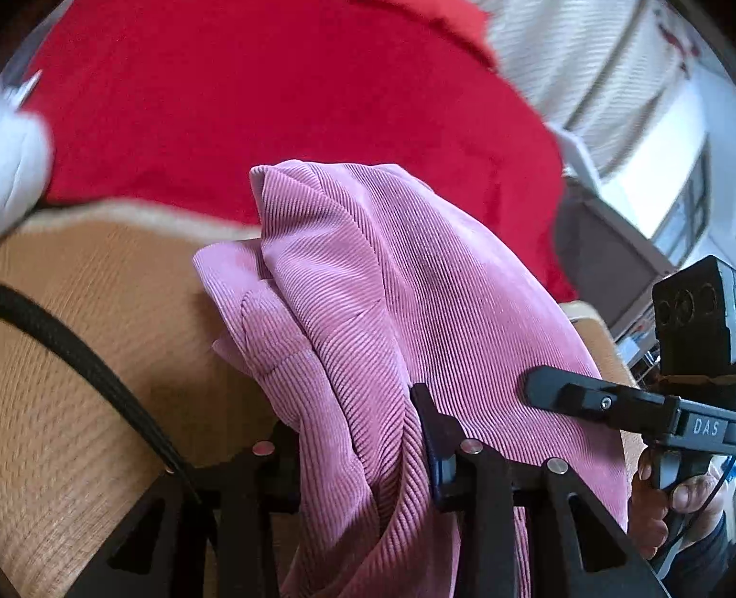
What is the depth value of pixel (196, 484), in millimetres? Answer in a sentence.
From where the picture was taken, pixel (196, 484) is about 60 mm away.
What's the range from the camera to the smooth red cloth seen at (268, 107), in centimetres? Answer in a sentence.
The estimated depth of the smooth red cloth seen at (268, 107) from the camera is 35 cm.
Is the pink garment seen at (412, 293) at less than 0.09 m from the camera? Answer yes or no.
No
